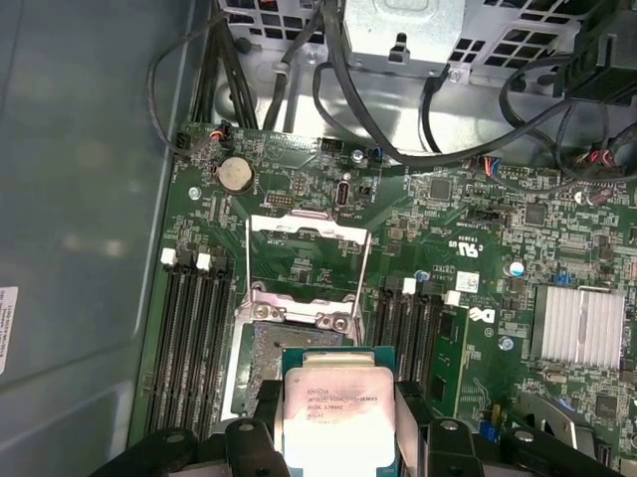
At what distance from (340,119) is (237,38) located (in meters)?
0.086

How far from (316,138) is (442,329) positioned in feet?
0.437

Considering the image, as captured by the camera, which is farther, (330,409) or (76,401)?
(76,401)

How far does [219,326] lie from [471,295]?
5.86 inches

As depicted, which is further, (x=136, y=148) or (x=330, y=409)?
(x=136, y=148)

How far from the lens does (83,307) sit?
0.174 meters

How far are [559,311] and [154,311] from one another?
0.233 m

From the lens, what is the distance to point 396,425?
0.150m

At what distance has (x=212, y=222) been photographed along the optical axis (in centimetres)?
23.8

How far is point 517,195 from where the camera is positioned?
0.773 feet

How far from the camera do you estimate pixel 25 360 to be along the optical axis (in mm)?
143

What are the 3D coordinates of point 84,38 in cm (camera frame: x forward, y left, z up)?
(14.6, 8.7, 7.7)

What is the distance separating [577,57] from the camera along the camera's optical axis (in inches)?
7.09

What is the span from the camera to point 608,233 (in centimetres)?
23.2

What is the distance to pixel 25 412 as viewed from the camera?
0.481 ft

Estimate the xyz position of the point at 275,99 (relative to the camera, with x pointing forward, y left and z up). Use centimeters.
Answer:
(25.7, 2.7, 9.3)

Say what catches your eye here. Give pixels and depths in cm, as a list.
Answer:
- cpu cover [309, 227]: 23.5 cm
- finned heat sink [581, 323]: 21.9 cm
